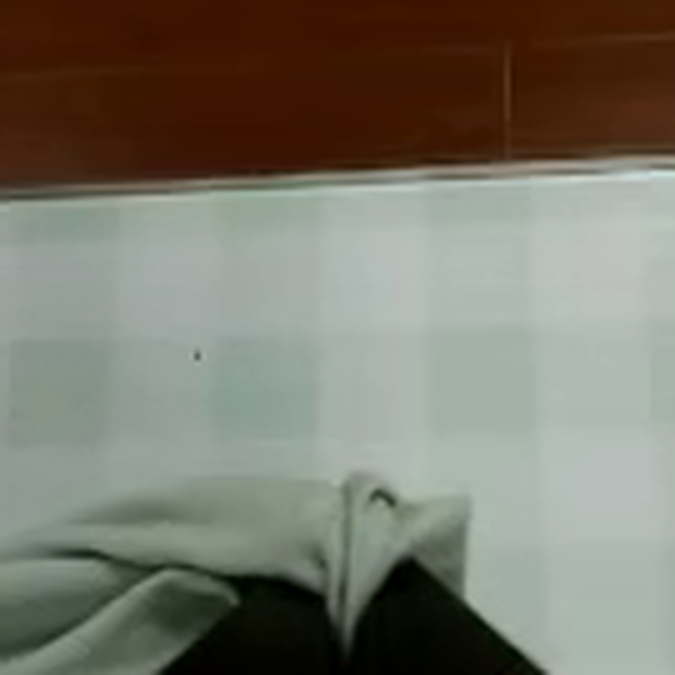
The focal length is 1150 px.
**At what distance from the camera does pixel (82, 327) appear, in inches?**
about 17.2 in

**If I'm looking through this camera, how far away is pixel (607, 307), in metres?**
about 0.418 m

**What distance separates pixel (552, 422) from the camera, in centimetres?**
about 40.9 cm

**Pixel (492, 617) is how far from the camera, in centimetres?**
about 39.1 cm

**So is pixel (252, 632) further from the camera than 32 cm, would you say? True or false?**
false

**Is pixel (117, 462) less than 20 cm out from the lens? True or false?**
false

